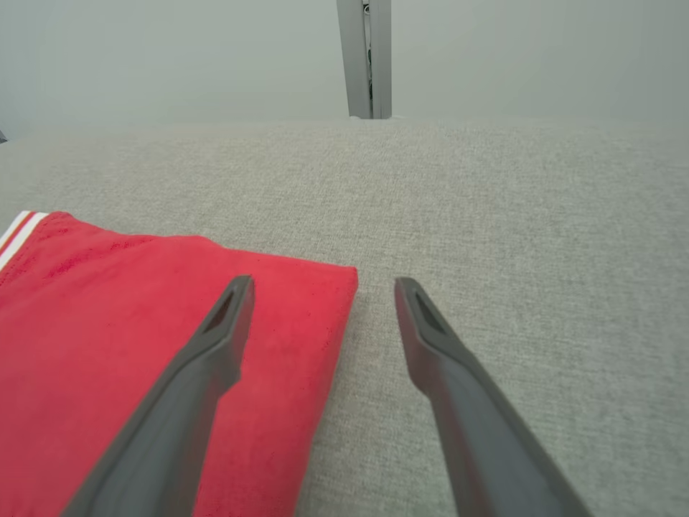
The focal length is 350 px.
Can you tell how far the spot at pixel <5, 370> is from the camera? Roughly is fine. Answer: 129 millimetres.
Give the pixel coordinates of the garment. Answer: <90, 345>
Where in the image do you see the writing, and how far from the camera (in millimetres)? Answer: I can't spot any writing.
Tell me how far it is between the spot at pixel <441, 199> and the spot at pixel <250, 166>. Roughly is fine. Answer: 164 millimetres.
